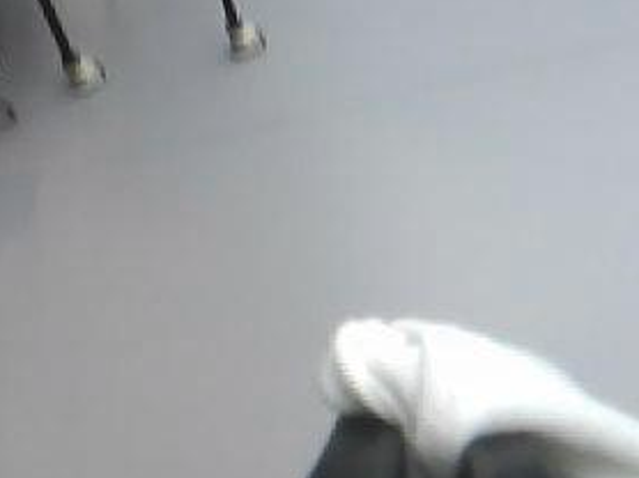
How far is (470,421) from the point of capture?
4.30 inches

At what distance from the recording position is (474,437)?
10.8cm

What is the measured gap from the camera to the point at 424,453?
4.34 inches

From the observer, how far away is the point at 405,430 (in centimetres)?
11.1
